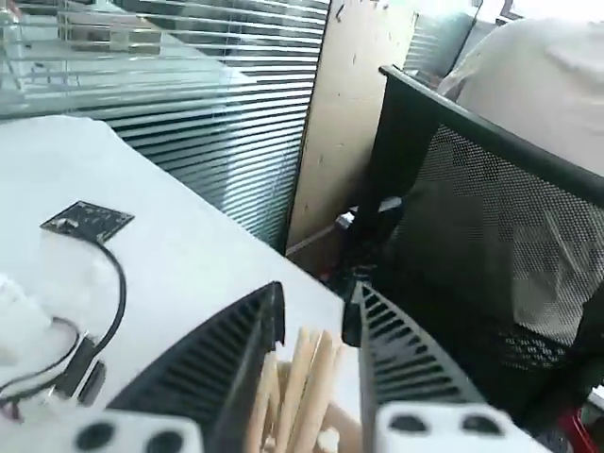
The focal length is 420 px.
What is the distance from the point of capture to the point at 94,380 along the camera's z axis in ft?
1.02

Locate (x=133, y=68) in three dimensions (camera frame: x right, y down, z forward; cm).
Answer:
(-31.1, -27.8, 74.9)

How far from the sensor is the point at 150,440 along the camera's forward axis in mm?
73

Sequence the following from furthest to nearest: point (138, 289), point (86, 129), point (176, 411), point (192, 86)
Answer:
point (192, 86), point (86, 129), point (138, 289), point (176, 411)

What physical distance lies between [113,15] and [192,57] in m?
0.17

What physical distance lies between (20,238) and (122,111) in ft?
1.42

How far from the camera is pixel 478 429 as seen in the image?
7.5cm

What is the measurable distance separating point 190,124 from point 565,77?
67.5 cm

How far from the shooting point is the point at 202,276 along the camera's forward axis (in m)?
0.42

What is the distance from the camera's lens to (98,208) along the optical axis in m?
0.46

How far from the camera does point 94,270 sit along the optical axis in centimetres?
39.4

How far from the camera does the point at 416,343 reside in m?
0.10

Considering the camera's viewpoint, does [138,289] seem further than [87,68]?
No

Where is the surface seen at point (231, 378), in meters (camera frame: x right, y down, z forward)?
(-0.017, 0.033, 0.091)

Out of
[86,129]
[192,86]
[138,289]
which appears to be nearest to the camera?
[138,289]

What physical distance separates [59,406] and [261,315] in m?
0.26

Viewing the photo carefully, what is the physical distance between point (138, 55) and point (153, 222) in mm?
423

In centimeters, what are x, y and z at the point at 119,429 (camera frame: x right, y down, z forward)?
(-3.3, 3.5, 7.4)

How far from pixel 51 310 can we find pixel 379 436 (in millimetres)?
354

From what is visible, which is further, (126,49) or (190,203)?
(126,49)

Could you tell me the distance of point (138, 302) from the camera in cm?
37.9

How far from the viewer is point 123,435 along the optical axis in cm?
7.3

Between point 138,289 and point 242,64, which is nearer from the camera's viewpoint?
point 138,289
